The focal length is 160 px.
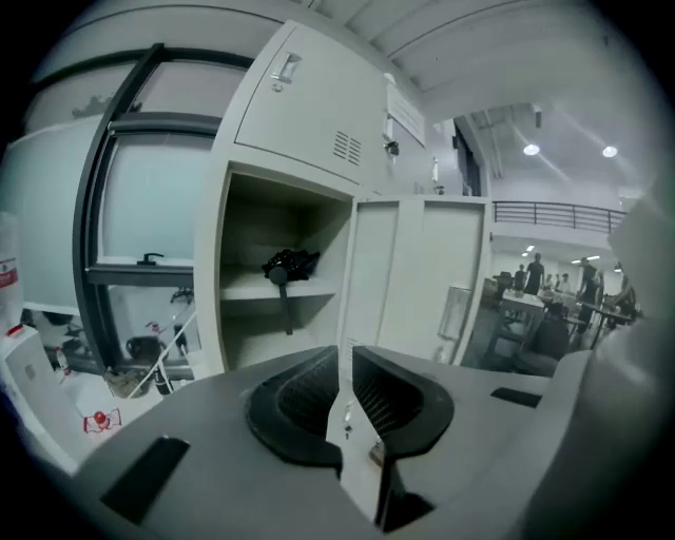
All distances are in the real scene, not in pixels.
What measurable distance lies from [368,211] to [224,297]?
1.101 feet

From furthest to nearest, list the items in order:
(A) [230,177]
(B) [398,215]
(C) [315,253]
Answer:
(C) [315,253]
(B) [398,215]
(A) [230,177]

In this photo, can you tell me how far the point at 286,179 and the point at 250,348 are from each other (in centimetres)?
44.8

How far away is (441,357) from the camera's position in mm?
241

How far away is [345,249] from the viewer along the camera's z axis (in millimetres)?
385

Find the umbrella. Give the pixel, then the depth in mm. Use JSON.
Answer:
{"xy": [287, 264], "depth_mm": 375}

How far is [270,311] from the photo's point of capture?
2.122 ft

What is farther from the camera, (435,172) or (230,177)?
(435,172)

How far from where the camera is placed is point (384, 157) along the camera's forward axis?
1.157ft

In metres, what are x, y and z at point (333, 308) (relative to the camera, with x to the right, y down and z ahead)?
(-0.017, 0.105, 0.419)

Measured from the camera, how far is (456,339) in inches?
8.97

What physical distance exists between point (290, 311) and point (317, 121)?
67.0 centimetres

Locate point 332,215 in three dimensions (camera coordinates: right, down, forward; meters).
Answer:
(-0.020, -0.150, 0.428)

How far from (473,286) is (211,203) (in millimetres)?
422

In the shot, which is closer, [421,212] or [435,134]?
[421,212]

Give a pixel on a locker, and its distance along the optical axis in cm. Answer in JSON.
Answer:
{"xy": [225, 253], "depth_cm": 52.0}

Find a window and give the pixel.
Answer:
(142, 211)

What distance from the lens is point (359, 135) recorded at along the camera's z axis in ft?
0.988

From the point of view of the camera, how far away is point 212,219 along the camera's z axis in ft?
0.618

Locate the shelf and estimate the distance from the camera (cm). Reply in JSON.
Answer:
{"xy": [253, 293], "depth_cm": 29.0}

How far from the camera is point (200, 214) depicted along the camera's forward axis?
178mm
